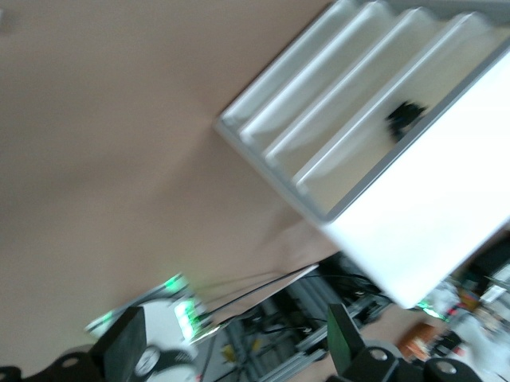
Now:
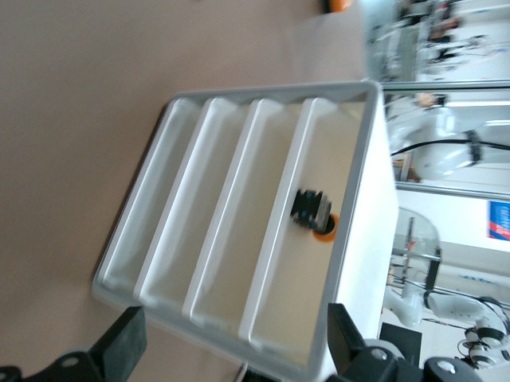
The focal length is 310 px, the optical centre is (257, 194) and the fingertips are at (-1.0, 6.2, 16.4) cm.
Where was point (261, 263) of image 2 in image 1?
[333, 140]
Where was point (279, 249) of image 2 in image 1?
[359, 142]
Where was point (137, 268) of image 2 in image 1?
[250, 117]
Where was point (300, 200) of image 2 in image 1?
[402, 109]
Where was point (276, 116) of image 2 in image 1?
[422, 29]
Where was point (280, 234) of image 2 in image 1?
[363, 128]
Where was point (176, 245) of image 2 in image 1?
[284, 114]
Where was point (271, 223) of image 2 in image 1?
[358, 114]
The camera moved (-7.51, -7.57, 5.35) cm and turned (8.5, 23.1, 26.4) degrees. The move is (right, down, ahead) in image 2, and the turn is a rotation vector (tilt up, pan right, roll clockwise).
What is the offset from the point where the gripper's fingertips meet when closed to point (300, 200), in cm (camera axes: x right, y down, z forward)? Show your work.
Same point in image 1: (402, 109)
Lens distortion: small
Corrected for the turn = (402, 109) rotated by (-8.5, -23.1, -26.4) degrees = (233, 138)
Disparity in x = 233 - 300 = -67 px
Pixels from centre = 233 - 257 = -24 px
Depth = (focal length · move right - pixels from centre · move ahead) / disparity = (310 · (-7.51) - (-24) · 5.35) / (-67) = (-2328.1 - (-128.4)) / (-67) = -2199.7 / (-67) = 32.8 cm
Right of the camera = (x - centre x) · depth / focal length = (300 - 257) · 32.8 / 310 = 4.5 cm
Down from the camera = (y - centre y) · depth / focal length = (200 - 194) · 32.8 / 310 = 0.6 cm
From the fingertips = (right, down, depth) - fingertips = (4.5, 0.6, 32.8) - (-1.0, 6.2, 16.4) = (5.5, -5.6, 16.4) cm
Would closing now pinch that exact spot? no
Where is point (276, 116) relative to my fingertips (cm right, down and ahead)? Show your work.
Same point in image 1: (422, 29)
Lens distortion: small
Corrected for the turn = (422, 29) rotated by (-8.5, -23.1, -26.4) degrees = (216, 71)
Disparity in x = 216 - 276 = -60 px
Pixels from centre = 216 - 257 = -41 px
Depth = (focal length · move right - pixels from centre · move ahead) / disparity = (310 · (-7.51) - (-41) · 5.35) / (-60) = (-2328.1 - (-219.35)) / (-60) = -2108.75 / (-60) = 35.1 cm
Right of the camera = (x - centre x) · depth / focal length = (276 - 257) · 35.1 / 310 = 2.2 cm
Down from the camera = (y - centre y) · depth / focal length = (116 - 194) · 35.1 / 310 = -8.8 cm
From the fingertips = (right, down, depth) - fingertips = (2.2, -8.8, 35.1) - (-1.0, 6.2, 16.4) = (3.2, -15.0, 18.7) cm
Would closing now pinch that exact spot? no
